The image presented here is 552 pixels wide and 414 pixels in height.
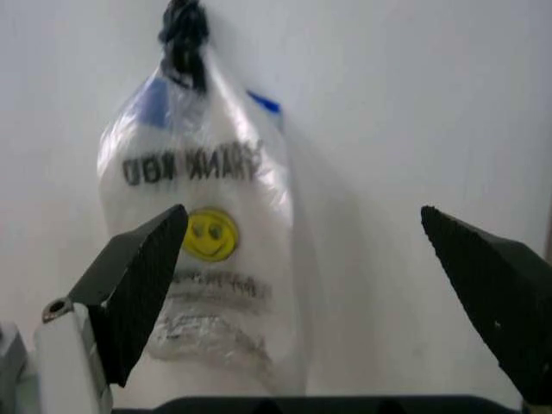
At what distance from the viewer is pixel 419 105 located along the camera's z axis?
39.4cm

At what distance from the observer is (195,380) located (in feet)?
1.869

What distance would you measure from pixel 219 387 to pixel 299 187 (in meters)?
0.353

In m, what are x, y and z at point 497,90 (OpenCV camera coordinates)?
(0.306, -0.122, 0.378)

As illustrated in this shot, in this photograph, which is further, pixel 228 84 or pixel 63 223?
pixel 63 223

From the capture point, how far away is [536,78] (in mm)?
369

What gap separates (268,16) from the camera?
388 millimetres

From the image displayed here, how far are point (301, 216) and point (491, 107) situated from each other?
0.290 metres

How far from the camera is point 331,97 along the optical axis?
0.405m

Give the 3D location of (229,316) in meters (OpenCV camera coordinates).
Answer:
(-0.069, 0.128, 0.446)

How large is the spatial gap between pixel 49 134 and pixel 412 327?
0.672 metres

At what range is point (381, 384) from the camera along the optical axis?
1.703 ft

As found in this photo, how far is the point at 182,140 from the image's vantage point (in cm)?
41.1

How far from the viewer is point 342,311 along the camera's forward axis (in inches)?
19.23

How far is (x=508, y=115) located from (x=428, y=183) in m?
0.121

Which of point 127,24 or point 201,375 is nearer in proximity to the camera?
point 127,24

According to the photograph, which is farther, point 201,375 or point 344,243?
point 201,375

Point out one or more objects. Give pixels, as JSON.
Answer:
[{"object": "clear garbage bag", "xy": [155, 103]}]
